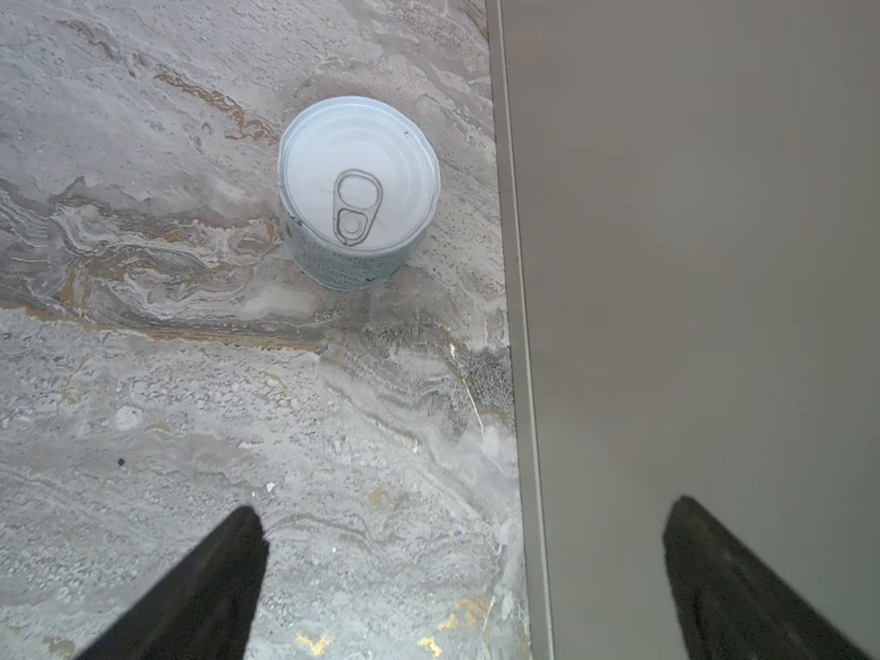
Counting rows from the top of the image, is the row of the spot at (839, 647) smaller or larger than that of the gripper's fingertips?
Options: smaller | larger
larger
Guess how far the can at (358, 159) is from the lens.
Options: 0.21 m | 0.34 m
0.21 m
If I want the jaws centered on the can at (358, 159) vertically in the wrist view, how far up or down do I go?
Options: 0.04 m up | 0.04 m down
0.04 m up
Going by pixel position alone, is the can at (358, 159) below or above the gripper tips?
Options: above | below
above
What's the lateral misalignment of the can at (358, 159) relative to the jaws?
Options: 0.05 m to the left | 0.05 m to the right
0.05 m to the left
